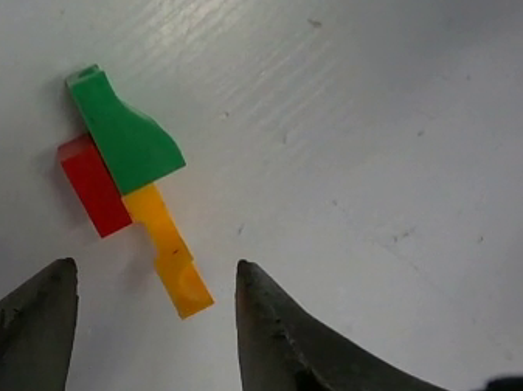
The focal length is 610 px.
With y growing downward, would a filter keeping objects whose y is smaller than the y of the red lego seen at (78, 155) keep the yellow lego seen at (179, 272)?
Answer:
No.
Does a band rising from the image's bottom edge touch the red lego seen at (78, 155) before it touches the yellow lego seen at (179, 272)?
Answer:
No.
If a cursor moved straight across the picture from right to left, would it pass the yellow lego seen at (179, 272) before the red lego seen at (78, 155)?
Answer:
Yes.
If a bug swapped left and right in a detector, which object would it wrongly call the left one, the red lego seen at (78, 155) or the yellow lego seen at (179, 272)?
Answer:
The yellow lego.
